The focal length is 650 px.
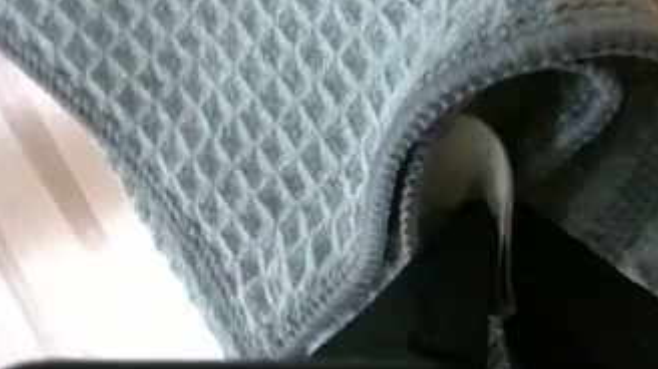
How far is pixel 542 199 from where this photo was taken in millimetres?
102

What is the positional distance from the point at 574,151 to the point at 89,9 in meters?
0.10

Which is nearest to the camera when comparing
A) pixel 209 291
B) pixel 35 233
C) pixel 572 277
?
pixel 572 277

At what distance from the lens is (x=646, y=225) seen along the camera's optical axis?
0.320 feet

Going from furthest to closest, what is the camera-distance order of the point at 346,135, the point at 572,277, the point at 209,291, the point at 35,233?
the point at 35,233 → the point at 209,291 → the point at 346,135 → the point at 572,277

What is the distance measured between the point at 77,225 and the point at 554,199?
0.492 feet

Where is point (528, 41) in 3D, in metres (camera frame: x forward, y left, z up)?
(0.086, -0.028, 0.020)

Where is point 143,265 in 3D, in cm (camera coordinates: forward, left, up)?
(18.9, 4.9, -2.1)

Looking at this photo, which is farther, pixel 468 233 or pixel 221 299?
pixel 221 299

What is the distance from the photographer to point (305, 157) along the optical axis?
0.12m

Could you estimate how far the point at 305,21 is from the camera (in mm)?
118

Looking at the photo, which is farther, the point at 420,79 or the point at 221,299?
the point at 221,299

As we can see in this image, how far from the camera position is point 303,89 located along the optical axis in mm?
119

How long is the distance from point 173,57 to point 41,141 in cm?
9.3

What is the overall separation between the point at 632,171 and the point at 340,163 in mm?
50

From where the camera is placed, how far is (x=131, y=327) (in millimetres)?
198

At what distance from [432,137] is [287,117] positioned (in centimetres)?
3.4

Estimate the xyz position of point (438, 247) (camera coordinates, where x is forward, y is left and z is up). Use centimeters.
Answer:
(8.4, -1.4, -0.8)

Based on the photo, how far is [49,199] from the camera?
21.2 cm

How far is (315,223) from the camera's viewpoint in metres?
0.12

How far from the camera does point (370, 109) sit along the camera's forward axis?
4.39 inches

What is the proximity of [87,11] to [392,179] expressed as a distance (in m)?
0.08

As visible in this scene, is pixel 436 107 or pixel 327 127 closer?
pixel 436 107
